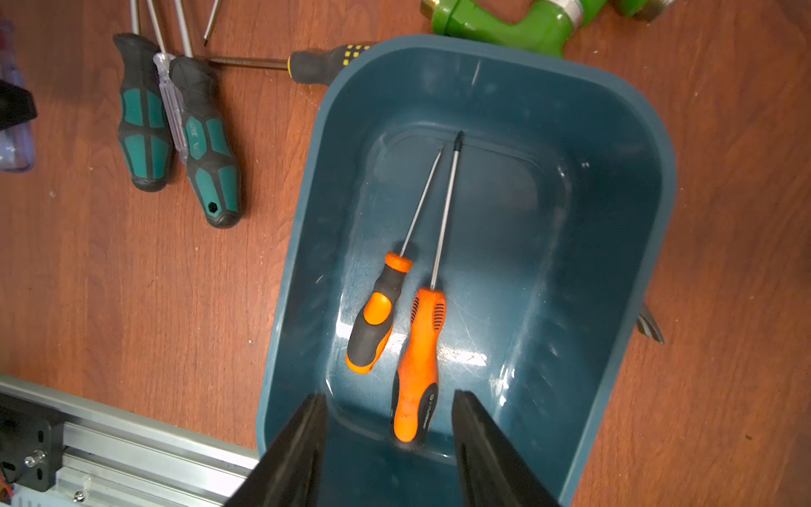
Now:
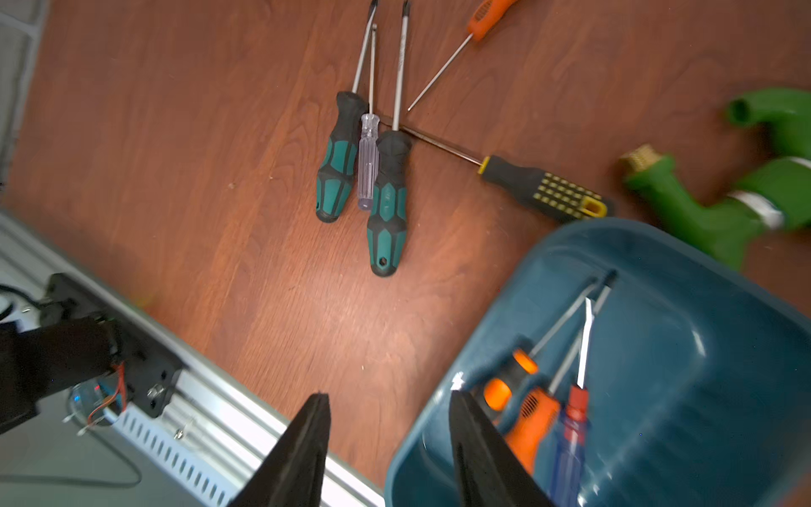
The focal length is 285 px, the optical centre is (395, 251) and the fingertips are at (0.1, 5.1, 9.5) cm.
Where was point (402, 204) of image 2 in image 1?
[218, 138]
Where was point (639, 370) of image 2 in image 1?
[516, 229]
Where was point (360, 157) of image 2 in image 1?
[166, 106]
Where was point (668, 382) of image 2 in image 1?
[547, 233]
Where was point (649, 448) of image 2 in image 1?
[547, 307]
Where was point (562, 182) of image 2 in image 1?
[364, 48]
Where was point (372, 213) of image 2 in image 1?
[188, 158]
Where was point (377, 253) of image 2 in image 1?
[204, 200]
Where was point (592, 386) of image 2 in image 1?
[468, 262]
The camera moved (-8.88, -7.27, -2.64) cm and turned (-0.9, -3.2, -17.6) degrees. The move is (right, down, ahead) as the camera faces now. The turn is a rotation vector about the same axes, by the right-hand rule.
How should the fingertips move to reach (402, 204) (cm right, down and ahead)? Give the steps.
Match in image 1: (218, 138)
Lens distortion: small
Corrected for the turn = (218, 138) rotated by (0.9, 3.2, 17.6) degrees = (279, 91)
Shift in x = 279 - 402 = -123 px
Pixels from centre = 279 - 395 = -116 px
Depth = (focal length * move right - pixels from centre * move ahead) / shift = (285 * (-8.88) - (-116) * (-2.64)) / (-123) = (-2530.8 - 306.24) / (-123) = -2837.04 / (-123) = 23.1 cm
Right of the camera: about 0.5 cm
Down from the camera: about -3.5 cm
Offset = (right, down, depth) - fingertips = (0.5, -3.5, 23.1) - (0.1, 5.1, 9.5) = (0.4, -8.6, 13.6) cm
Between the fingers? no
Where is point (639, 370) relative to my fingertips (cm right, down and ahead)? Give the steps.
Match in image 1: (516, 229)
Lens distortion: small, but non-square pixels can throw off triangulation
Depth: about 21.1 cm
Right of the camera: about 18.2 cm
Down from the camera: about 8.3 cm
Offset = (right, down, depth) - fingertips = (18.2, 8.3, 21.1) - (0.1, 5.1, 9.5) = (18.1, 3.2, 11.6) cm
Between the fingers? no
